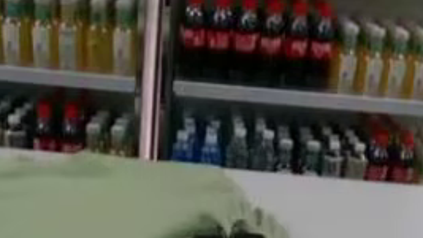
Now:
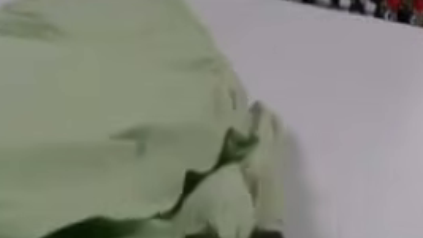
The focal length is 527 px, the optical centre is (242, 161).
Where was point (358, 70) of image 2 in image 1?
out of view
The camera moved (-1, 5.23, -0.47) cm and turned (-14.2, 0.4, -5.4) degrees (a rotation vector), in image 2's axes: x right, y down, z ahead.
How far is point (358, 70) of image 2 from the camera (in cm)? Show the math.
In image 1: out of view, so can't triangulate
Depth by eye: about 52.4 cm
